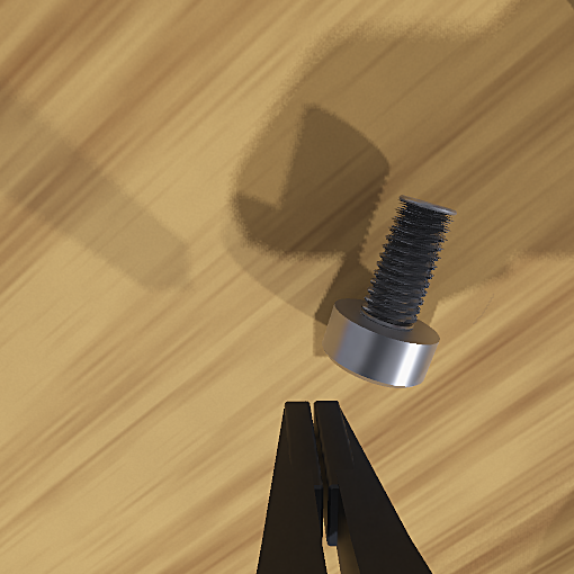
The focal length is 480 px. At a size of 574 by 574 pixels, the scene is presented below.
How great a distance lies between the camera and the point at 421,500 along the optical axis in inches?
6.73

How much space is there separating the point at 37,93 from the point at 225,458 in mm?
127

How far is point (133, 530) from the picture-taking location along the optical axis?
173mm

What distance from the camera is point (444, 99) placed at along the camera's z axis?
13.3 cm

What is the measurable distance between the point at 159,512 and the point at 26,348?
74 mm

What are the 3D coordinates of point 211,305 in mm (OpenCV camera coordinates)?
(-24, 6, 149)

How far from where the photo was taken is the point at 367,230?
14.3cm

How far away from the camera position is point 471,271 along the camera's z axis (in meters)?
0.147

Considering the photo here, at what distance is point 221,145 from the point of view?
13.5cm

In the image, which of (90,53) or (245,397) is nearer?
(90,53)

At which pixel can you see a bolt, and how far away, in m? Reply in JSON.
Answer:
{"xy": [392, 304], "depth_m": 0.128}

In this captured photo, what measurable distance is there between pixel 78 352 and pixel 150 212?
5.2 cm

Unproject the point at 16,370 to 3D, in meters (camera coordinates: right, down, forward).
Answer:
(-0.088, 0.027, 0.154)

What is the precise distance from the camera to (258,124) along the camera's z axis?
134 mm

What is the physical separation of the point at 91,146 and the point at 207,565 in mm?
152

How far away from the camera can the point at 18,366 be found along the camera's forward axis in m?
0.154

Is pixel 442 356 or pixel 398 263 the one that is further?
pixel 442 356
